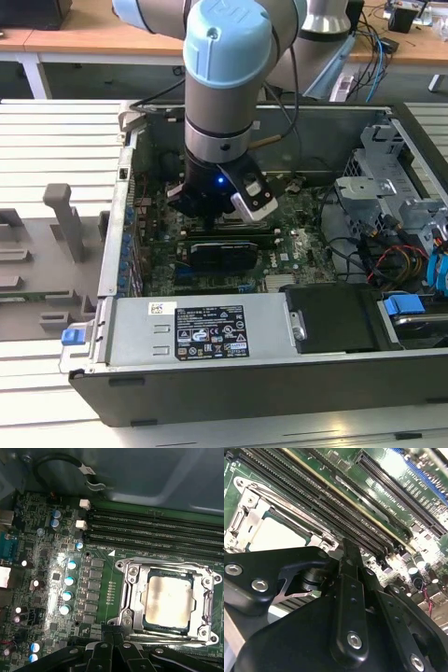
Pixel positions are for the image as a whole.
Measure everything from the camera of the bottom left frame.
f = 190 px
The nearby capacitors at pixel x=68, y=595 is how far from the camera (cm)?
That's 16.6 cm.

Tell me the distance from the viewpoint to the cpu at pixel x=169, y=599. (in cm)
Its depth is about 17.0 cm.

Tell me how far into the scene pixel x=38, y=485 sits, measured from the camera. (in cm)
17.3 cm, roughly.

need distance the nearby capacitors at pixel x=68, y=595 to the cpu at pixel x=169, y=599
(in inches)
Around 3.6 in, point to point.

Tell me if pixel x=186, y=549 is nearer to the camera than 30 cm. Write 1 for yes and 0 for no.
1

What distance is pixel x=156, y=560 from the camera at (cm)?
Maybe 18.1 cm.

